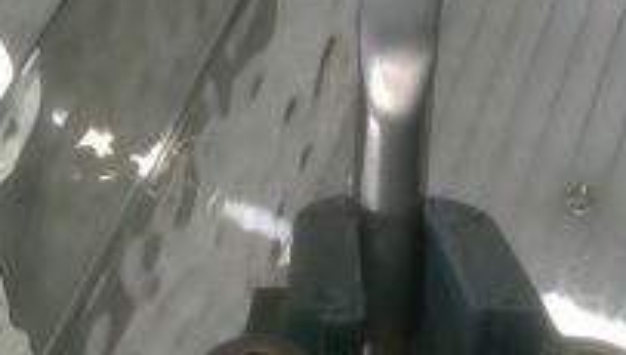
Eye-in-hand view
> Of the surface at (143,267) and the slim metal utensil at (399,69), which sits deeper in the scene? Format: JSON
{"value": "surface at (143,267)"}
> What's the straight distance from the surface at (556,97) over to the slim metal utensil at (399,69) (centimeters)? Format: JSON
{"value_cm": 13}
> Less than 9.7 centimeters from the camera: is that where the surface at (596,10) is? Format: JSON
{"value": false}
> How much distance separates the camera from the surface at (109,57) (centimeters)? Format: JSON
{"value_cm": 17}
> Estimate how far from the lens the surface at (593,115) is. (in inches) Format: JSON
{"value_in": 8}
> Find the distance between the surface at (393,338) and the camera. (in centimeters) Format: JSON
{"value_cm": 9}
